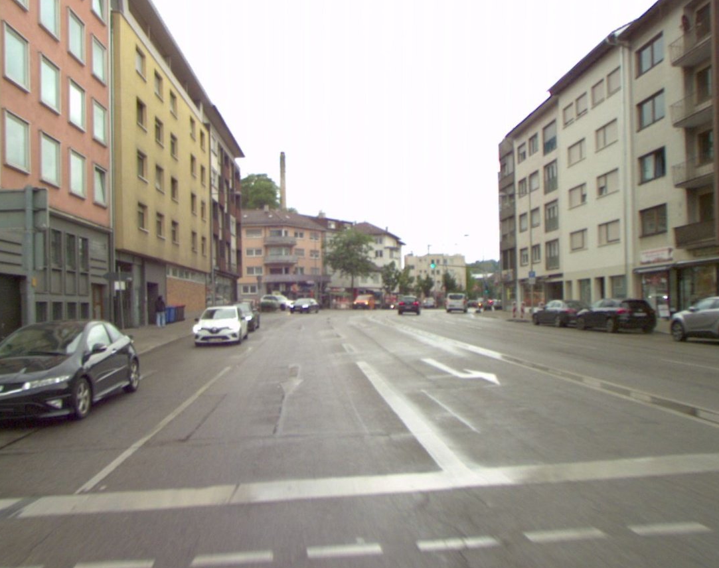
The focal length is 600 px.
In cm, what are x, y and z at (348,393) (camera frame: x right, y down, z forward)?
(-27, 193, 1051)

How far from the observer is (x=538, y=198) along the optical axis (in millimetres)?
50137

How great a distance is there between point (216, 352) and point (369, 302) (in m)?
58.7

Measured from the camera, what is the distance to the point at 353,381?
1209 centimetres

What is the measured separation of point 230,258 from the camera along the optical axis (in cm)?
5700

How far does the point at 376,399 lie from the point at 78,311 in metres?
18.0

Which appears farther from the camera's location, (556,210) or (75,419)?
(556,210)

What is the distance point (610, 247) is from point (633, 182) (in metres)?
4.28

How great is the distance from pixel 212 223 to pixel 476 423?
4317 cm

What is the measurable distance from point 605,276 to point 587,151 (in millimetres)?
8087

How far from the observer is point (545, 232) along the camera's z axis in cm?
4871

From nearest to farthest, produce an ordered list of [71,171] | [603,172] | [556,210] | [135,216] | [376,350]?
1. [376,350]
2. [71,171]
3. [135,216]
4. [603,172]
5. [556,210]

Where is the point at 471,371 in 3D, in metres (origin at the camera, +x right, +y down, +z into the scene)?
(2.22, 1.85, 12.91)

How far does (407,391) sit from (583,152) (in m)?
35.7

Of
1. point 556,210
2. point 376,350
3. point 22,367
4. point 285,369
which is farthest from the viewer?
point 556,210

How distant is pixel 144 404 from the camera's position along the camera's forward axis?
1022cm

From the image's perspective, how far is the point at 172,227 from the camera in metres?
36.3

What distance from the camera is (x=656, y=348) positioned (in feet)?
62.6

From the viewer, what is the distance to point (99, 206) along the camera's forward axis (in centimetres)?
2559

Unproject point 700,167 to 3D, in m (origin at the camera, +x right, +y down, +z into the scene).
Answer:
(15.82, -5.42, 30.96)

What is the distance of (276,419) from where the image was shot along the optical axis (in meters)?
8.68

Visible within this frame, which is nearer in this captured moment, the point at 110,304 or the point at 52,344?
the point at 52,344

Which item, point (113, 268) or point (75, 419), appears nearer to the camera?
point (75, 419)
